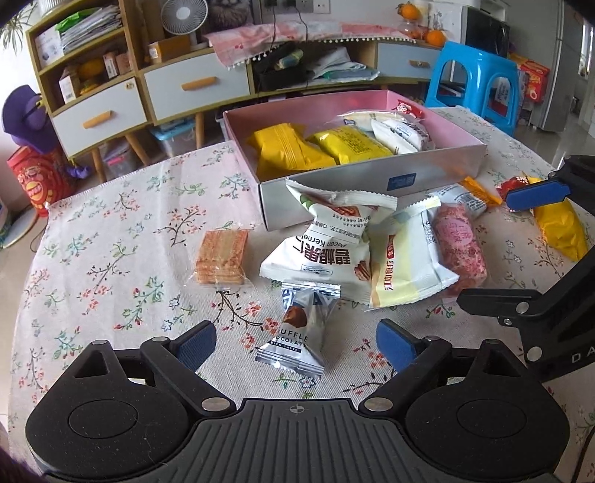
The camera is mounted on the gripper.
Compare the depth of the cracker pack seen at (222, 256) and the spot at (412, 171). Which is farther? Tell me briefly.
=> The spot at (412, 171) is more distant.
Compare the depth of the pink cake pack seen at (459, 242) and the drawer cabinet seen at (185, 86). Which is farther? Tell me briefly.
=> The drawer cabinet is more distant.
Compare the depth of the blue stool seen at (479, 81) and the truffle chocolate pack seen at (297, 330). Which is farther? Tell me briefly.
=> The blue stool is more distant.
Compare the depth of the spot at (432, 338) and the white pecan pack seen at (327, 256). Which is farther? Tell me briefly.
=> The white pecan pack seen at (327, 256) is more distant.
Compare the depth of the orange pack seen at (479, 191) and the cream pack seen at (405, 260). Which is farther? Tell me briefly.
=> The orange pack is more distant.
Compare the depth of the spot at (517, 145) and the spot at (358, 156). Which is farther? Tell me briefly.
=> The spot at (517, 145) is more distant.
